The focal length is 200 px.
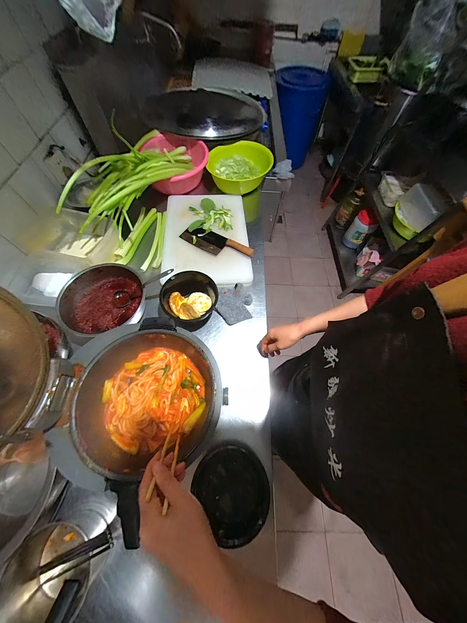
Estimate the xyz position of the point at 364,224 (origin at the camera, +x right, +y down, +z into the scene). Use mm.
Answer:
(1068, -711, 1667)

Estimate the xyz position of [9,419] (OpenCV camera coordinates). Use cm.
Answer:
(-33.1, 15.9, 30.1)

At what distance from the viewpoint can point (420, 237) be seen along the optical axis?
3.807ft

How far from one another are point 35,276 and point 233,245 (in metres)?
0.70

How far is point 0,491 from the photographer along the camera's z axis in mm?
448

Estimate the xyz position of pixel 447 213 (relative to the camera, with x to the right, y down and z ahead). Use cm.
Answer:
(105.4, -48.0, 100.2)

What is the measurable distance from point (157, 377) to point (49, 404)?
189mm

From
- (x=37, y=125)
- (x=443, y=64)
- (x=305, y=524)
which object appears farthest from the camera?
(x=443, y=64)

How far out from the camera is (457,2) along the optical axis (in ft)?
3.48

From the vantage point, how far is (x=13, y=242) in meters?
0.63

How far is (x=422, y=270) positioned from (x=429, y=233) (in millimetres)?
1307

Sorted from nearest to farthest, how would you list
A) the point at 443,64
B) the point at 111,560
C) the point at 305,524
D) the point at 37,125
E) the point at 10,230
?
the point at 111,560
the point at 10,230
the point at 37,125
the point at 305,524
the point at 443,64

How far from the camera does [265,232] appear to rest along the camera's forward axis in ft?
4.70

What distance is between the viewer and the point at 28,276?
0.68m

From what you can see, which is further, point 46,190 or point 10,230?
point 46,190

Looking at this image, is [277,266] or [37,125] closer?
[37,125]

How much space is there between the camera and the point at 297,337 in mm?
512

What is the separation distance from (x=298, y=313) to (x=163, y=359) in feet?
4.57

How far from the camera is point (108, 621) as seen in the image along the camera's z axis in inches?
14.85

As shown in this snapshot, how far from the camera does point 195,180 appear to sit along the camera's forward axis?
0.90 meters

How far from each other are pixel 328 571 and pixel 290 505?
312mm

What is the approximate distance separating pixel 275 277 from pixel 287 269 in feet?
0.50

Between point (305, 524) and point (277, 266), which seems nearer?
point (305, 524)
